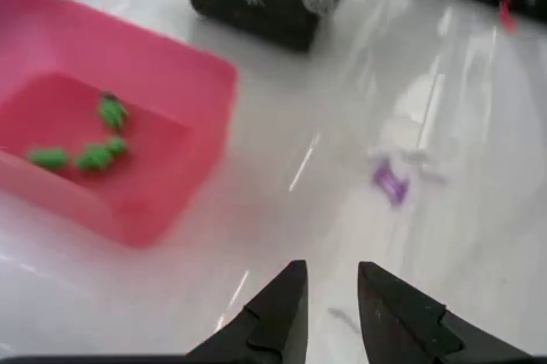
To center on the pink bin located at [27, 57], the arm must translate left.
Along where the gripper points, the separation between its tips and the pink bin is 209mm.
The left-right offset of the tiny purple decoration located at [393, 186] with respect to the end effector is 63mm right.
Projected onto the approach axis, the distance from the fingertips to the tiny purple decoration located at [393, 186] comes to 191mm.
